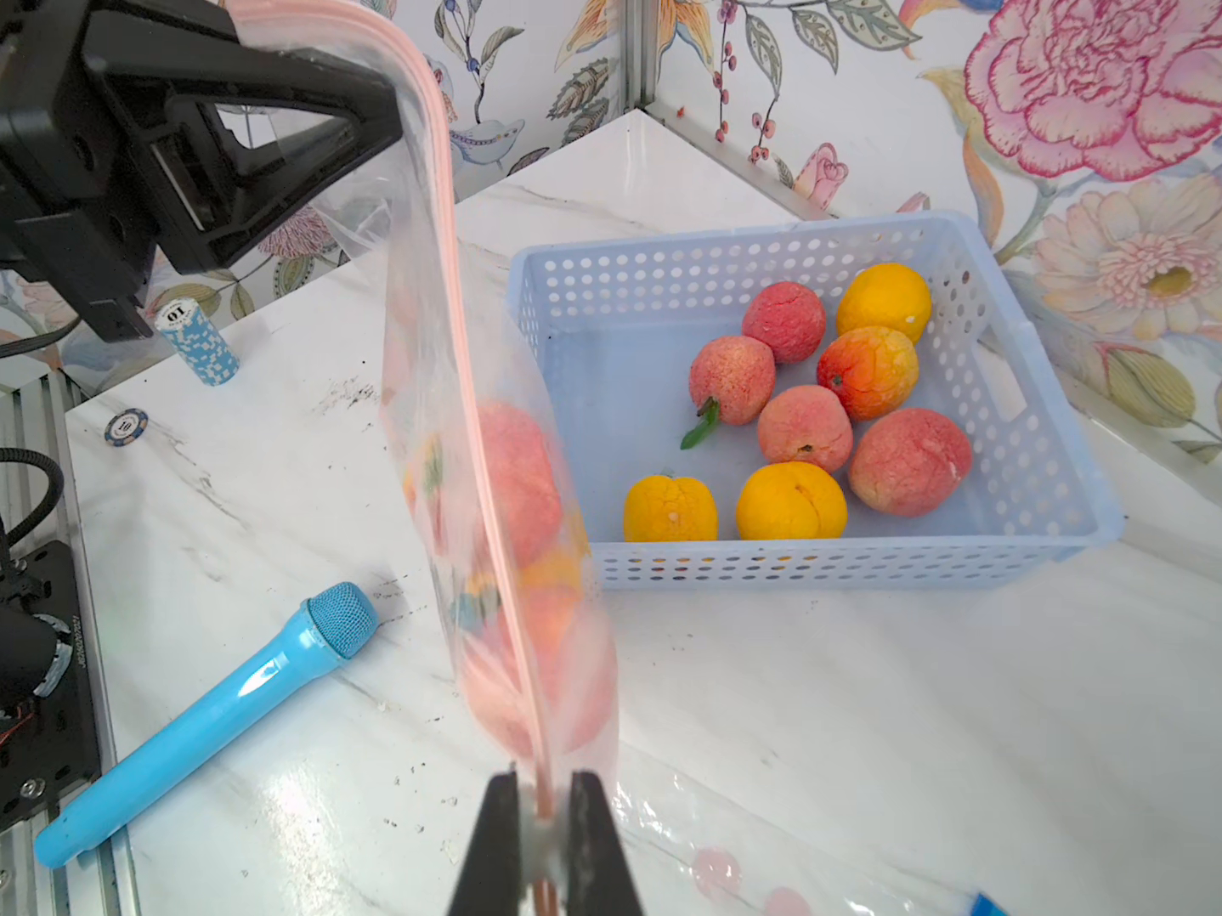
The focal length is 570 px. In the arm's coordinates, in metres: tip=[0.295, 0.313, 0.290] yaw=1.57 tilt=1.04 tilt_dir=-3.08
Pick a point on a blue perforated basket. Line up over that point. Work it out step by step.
Blue perforated basket: pixel (845, 566)
Going straight down, the gripper lands at: (595, 862)
Error right in the picture ≈ 0.154 m
Error up in the picture ≈ 0.138 m
Picture right, in the arm's axes = (cos(yaw), sin(yaw)) = (cos(1.57), sin(1.57)) = (0.001, 1.000)
Picture up, in the arm's axes = (-sin(yaw), cos(yaw)) = (-1.000, 0.001)
Move = error right · picture right + error up · picture up = 0.154 · (0.001, 1.000) + 0.138 · (-1.000, 0.001) = (-0.138, 0.154) m
Target = tip + move = (0.295, 0.313) + (-0.138, 0.154) = (0.157, 0.467) m
Distance to move = √((-0.138)² + 0.154²) = 0.207 m
Lined up before the move (within 0.02 m)? 0.207 ≥ 0.02, so no
